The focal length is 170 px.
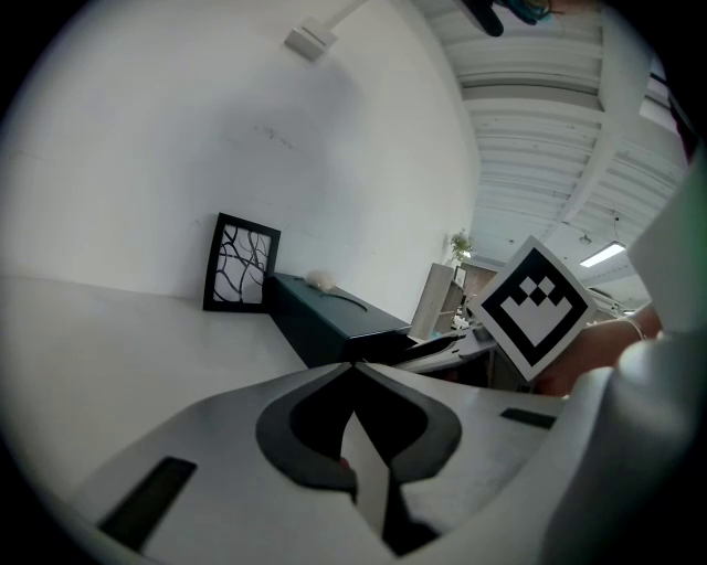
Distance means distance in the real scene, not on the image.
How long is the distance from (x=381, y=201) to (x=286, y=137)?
1.011 feet

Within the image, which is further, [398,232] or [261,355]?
[398,232]

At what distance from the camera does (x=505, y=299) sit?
9.0cm

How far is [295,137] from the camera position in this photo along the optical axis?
0.249m

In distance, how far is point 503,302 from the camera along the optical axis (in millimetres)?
91

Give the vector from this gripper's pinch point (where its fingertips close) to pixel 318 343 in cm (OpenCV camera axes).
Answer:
(-4.4, 1.4, 6.7)

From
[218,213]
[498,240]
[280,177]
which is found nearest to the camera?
[218,213]

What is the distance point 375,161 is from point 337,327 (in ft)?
1.482

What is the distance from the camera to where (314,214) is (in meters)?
0.335

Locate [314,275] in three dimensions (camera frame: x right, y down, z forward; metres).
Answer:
(-0.068, -0.014, 0.300)

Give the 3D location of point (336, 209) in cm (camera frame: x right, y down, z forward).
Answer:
(-3.6, -17.1, 36.8)

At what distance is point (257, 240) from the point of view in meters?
0.262

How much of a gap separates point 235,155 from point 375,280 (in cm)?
48.8

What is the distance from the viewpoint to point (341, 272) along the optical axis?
438mm

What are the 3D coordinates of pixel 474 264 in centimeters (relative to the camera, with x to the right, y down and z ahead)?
(341.5, -52.0, 405.0)

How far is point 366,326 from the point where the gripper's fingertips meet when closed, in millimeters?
82

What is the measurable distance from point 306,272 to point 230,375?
261 millimetres

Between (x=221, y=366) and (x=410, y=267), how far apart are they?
717 millimetres

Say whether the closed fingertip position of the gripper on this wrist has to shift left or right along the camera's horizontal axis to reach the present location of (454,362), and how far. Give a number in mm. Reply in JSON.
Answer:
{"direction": "right", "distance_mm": 72}

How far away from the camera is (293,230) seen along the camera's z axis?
0.314 m

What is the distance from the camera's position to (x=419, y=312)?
92.1 centimetres

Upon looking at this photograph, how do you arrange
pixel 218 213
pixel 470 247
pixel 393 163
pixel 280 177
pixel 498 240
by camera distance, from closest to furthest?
pixel 218 213 → pixel 280 177 → pixel 393 163 → pixel 470 247 → pixel 498 240

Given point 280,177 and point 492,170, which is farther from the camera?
point 492,170

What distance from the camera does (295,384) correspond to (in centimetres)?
6.9

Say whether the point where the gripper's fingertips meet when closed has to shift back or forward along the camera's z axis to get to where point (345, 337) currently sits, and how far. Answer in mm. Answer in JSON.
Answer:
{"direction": "forward", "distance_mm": 42}

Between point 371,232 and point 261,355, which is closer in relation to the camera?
point 261,355

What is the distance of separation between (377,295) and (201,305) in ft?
1.654
